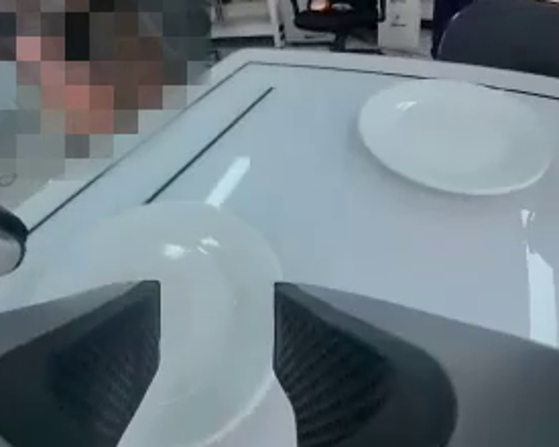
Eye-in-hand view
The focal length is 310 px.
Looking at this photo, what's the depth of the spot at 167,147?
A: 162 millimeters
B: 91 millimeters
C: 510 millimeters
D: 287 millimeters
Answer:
D
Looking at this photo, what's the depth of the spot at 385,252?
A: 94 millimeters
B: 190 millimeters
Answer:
B
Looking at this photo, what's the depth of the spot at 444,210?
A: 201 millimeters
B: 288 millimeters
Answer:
A
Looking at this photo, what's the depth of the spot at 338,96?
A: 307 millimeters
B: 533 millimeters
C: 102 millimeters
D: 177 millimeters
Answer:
A
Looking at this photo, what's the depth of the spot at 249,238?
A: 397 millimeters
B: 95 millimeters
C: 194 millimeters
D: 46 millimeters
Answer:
C
